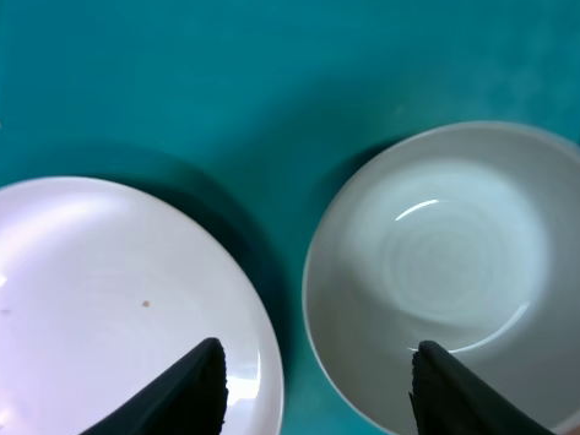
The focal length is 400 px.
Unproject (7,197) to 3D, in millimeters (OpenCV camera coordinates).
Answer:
(-127, -9, 188)

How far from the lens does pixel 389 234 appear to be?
178mm

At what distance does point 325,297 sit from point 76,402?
150 millimetres

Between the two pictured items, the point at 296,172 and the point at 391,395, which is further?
the point at 296,172

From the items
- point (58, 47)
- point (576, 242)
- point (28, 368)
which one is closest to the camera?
point (576, 242)

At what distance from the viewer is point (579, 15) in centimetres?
15.6

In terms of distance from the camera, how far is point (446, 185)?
0.17 m

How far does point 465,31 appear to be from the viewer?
0.17m

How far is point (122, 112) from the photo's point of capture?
0.19m

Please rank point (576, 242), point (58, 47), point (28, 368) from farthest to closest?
point (28, 368) > point (58, 47) > point (576, 242)

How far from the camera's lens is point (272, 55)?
0.18 m

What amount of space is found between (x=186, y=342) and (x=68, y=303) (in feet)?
0.21

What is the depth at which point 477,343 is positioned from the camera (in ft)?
0.59

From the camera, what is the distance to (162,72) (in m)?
0.19

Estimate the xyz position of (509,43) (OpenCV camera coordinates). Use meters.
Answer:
(0.094, -0.074, 0.162)

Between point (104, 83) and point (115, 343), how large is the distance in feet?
0.42

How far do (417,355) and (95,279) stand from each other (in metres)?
0.17

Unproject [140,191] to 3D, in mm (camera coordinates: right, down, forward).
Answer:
(-66, -11, 182)

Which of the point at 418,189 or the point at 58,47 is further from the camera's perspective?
the point at 58,47

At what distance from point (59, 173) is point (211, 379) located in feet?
0.52

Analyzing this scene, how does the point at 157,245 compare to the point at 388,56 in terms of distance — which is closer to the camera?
the point at 388,56

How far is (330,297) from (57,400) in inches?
6.30

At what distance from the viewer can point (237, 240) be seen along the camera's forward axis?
0.633ft
